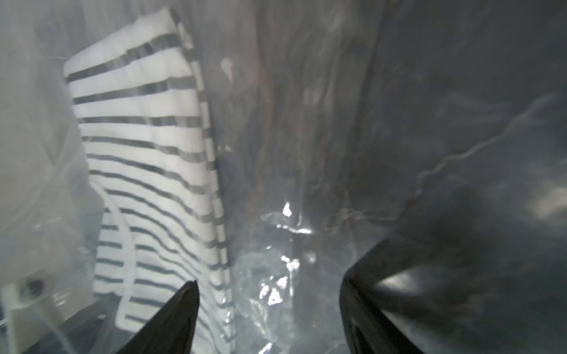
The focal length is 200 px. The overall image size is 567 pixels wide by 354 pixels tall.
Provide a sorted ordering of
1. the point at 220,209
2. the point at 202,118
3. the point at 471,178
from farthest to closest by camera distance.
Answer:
the point at 220,209 → the point at 202,118 → the point at 471,178

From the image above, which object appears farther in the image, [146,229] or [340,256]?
[146,229]

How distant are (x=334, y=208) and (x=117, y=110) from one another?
0.156 m

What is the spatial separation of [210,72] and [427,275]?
12.2 cm

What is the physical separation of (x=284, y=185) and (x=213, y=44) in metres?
0.070

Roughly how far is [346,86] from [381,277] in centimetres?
7.3

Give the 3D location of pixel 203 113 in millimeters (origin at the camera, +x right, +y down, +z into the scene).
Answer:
(-38, -32, 107)

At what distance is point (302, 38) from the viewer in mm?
72

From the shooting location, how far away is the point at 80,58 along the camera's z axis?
14.6cm

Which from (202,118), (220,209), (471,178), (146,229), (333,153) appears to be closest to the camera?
(471,178)

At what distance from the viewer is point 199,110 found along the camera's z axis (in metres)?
0.106

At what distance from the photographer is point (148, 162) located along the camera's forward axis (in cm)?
13.9

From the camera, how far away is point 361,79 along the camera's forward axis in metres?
0.066

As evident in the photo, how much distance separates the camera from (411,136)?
0.062 m

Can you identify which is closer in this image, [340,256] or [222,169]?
[340,256]

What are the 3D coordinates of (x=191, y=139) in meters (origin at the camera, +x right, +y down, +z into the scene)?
(-0.047, -0.020, 0.113)

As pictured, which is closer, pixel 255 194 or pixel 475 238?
pixel 475 238

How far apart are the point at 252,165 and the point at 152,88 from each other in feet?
0.240

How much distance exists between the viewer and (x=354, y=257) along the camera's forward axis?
8.8cm

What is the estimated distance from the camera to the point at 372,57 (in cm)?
6.2

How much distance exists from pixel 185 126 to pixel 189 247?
8.5cm

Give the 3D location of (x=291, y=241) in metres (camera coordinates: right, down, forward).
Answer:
(0.009, 0.032, 0.106)

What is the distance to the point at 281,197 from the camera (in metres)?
0.101
